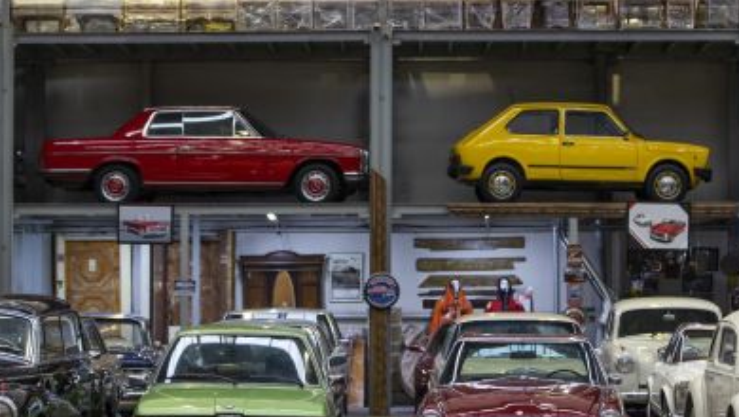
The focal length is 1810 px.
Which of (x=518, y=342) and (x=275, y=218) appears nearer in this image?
(x=518, y=342)

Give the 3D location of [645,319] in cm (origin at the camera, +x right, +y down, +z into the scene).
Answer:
(360, 145, 2367)

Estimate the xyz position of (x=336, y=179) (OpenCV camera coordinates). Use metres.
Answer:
(-0.50, -0.44, 27.35)

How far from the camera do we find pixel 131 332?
76.6 feet

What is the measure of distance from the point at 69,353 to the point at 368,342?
42.3 ft

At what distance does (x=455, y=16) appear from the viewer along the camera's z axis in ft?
89.4

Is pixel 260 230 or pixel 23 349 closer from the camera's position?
pixel 23 349

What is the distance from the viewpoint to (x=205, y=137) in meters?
27.2

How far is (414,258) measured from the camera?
30148 mm

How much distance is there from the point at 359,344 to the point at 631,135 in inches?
208

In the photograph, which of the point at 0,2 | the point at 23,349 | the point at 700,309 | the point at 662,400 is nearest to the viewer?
the point at 23,349

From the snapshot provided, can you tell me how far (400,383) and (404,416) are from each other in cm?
147

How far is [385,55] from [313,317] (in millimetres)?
5365

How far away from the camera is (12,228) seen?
2771 centimetres

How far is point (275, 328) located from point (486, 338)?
71.5 inches

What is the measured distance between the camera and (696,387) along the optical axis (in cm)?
1740

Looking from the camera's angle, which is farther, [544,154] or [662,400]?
[544,154]

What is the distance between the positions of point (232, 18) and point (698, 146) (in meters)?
7.47

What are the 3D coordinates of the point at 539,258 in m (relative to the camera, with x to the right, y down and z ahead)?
(2.80, 0.83, 29.95)

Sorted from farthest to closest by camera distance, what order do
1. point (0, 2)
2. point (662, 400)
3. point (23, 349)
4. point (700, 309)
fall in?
point (0, 2), point (700, 309), point (662, 400), point (23, 349)

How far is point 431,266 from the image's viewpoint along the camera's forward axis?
98.8ft

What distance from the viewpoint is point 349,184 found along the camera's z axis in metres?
27.4

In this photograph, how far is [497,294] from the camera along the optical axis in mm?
29488
